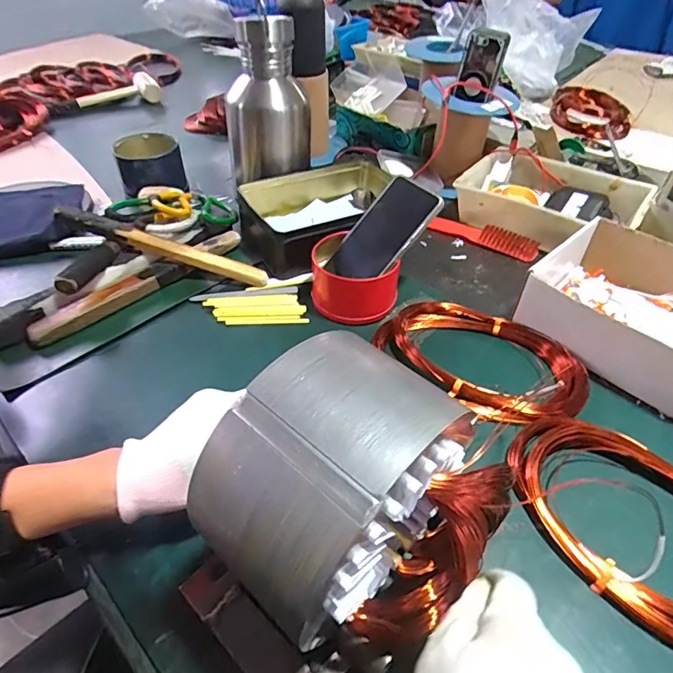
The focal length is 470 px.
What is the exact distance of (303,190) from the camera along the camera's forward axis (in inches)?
28.86

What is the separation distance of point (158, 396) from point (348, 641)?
34.6 centimetres

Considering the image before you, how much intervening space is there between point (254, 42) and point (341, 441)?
611 millimetres

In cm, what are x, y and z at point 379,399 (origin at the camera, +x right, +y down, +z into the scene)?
(2.1, 3.1, 23.7)

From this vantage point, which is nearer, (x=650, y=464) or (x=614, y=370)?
(x=650, y=464)

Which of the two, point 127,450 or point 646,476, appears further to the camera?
point 646,476

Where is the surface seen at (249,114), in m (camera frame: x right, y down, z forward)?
(-0.125, -0.322, 0.688)

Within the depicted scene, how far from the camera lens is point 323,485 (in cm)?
21.2

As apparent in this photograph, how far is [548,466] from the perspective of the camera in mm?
429

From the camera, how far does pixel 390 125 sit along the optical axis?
0.88 meters

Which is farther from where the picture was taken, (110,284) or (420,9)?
(420,9)

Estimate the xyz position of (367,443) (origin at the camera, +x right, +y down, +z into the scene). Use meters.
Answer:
(0.014, 0.049, 0.217)

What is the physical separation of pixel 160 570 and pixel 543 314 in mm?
454

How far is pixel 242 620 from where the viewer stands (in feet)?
1.02

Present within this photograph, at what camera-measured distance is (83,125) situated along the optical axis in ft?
3.32

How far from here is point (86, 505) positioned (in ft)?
1.09

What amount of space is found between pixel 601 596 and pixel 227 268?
50.7 centimetres

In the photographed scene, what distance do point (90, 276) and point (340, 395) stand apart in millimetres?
452

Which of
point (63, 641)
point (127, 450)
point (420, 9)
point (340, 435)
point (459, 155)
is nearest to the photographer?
point (340, 435)

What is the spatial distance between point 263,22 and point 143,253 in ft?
1.13

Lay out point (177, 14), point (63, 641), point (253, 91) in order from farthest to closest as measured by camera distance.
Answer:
point (177, 14) → point (253, 91) → point (63, 641)

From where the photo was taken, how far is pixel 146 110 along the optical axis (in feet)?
3.50

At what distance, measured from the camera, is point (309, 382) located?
0.788ft
